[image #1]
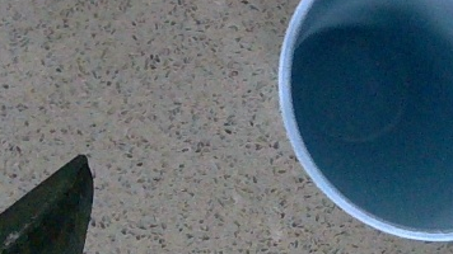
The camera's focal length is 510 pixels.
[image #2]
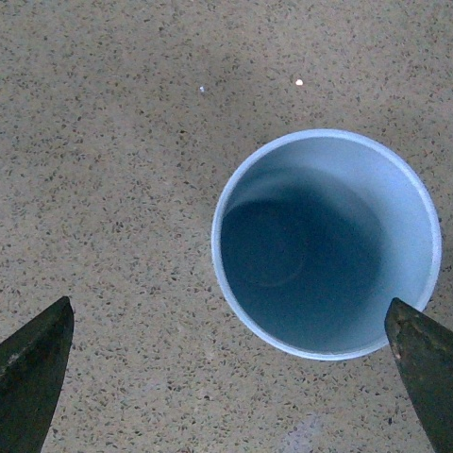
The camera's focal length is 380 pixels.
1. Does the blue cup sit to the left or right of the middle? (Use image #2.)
Right
